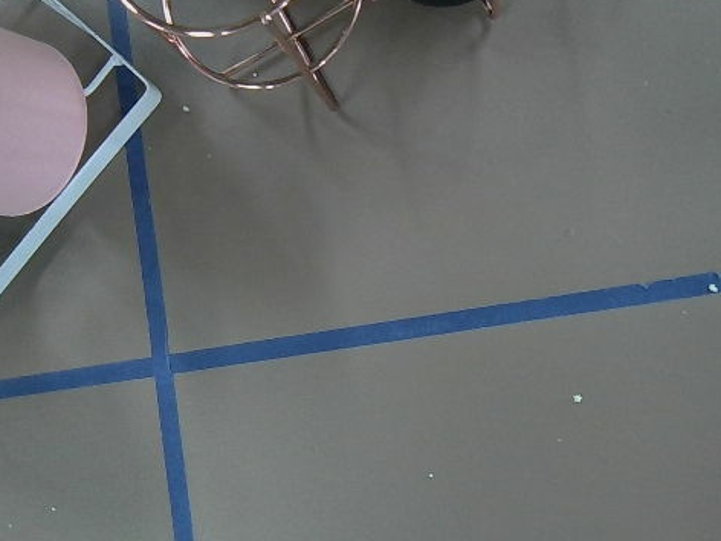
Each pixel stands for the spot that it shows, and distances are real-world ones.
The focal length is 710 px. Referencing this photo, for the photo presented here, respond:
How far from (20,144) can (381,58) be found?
0.548 ft

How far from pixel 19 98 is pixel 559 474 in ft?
0.90

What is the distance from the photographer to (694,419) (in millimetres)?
314

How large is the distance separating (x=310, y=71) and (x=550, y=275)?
0.15 m

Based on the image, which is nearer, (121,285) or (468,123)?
(468,123)

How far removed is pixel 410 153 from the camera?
340 millimetres

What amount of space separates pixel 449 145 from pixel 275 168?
0.09m

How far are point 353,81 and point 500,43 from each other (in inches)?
2.84

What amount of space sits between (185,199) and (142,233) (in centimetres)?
2.8

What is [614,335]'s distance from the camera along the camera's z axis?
321mm

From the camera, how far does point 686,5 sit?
32.4cm

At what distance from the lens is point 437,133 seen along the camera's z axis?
1.110ft

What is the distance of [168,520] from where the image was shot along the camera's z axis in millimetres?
349

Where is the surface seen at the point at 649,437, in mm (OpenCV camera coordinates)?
(129, 74, 317)

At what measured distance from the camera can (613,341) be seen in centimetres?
32.1

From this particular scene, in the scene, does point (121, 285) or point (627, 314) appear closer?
point (627, 314)

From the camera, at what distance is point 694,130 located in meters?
0.32

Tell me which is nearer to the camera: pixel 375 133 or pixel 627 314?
pixel 627 314

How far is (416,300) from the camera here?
0.34m

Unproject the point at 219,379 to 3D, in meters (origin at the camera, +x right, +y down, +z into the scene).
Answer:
(-0.069, 0.054, 0.349)

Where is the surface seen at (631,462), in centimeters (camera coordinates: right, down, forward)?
(12.1, 8.5, 31.7)
